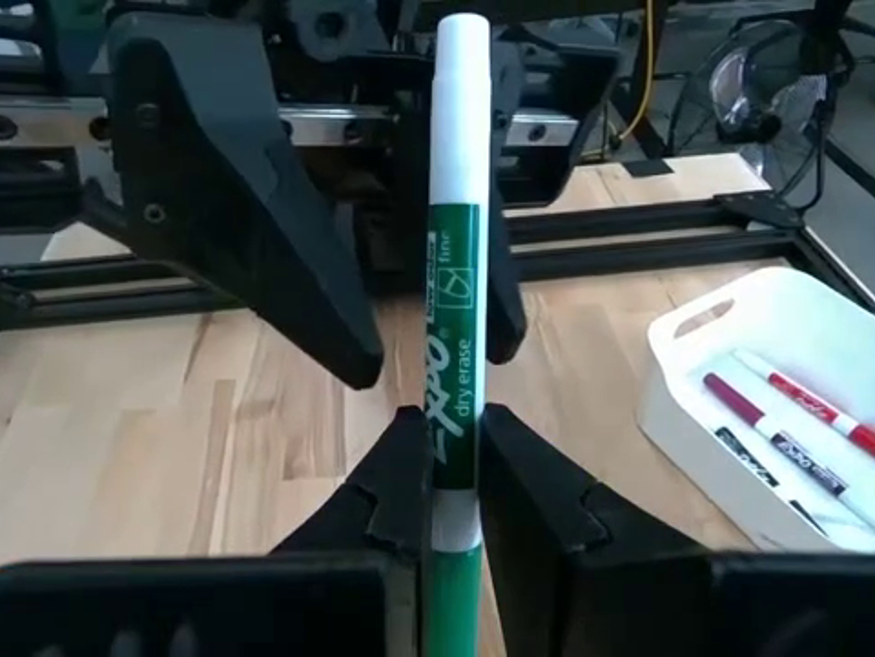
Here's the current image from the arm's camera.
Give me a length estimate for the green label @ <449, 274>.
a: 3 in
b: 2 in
b
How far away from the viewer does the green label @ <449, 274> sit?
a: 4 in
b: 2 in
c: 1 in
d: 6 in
a
